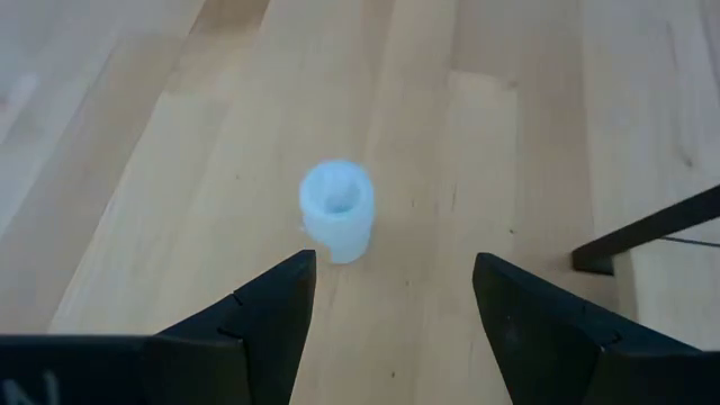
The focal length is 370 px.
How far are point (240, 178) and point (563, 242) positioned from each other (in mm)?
194

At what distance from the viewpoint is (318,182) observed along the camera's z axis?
0.505ft

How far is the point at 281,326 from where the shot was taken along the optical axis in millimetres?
72

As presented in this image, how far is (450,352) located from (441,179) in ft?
0.323

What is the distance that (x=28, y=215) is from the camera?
20.7cm

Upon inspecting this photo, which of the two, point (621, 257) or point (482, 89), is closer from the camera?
point (621, 257)

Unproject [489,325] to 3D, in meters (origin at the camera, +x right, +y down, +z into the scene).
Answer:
(0.033, 0.031, 0.094)

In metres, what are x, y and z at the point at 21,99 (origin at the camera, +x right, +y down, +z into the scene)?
(-0.223, -0.070, 0.235)

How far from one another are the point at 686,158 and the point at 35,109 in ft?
1.386

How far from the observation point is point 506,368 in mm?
86

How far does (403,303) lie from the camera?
0.195 metres

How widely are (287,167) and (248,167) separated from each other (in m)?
0.024

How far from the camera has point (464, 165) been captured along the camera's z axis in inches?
8.91

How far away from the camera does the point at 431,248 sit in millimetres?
207

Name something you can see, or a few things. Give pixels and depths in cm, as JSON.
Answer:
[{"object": "pale bottle", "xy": [336, 210], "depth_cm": 15.9}]

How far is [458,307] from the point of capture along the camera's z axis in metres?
0.195

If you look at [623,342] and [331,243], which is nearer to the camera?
[623,342]

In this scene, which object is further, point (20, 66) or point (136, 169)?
point (20, 66)
